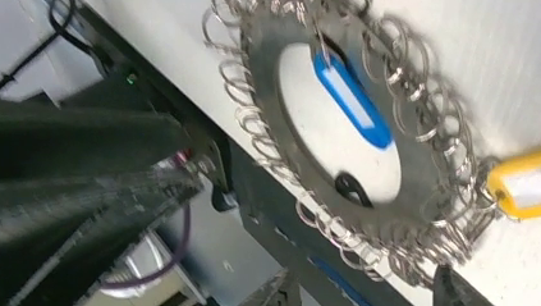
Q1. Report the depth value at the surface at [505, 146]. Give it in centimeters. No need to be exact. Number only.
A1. 18

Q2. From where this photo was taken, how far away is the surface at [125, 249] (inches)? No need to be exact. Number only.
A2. 9

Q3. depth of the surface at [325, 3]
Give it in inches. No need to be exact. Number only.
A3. 9

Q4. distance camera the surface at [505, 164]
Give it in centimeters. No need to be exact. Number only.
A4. 18

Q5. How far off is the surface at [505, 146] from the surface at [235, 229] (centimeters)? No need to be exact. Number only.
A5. 36

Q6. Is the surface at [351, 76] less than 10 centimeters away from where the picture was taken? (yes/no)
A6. No

